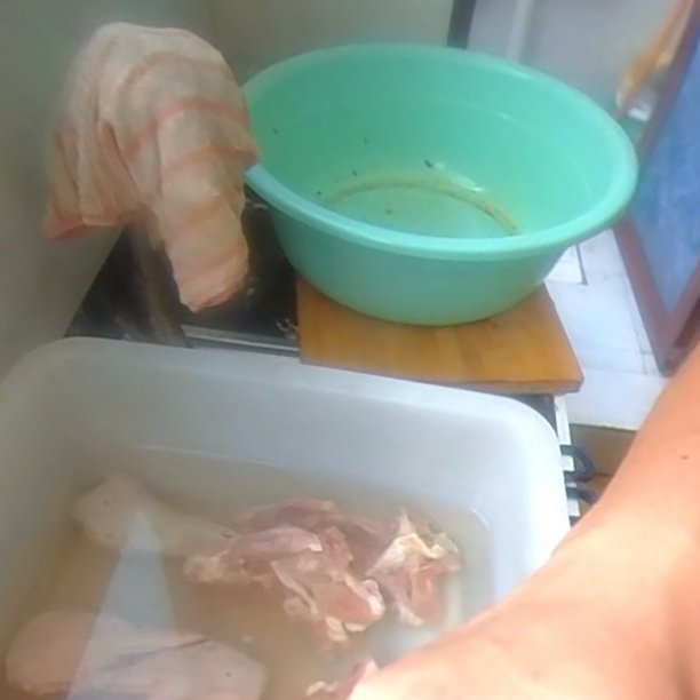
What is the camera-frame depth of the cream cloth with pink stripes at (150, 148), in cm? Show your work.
Edge pixels: (187, 30), (189, 308)
Physical size parallel to the image plane ≈ 18.5 cm
Size in pixels = √((189 − 187)² + (308 − 30)²) = 278 px
Focal length ≈ 740 px
Distance = focal length × physical size / size in pixels = 740 × 18.5 / 278 = 49.2 cm
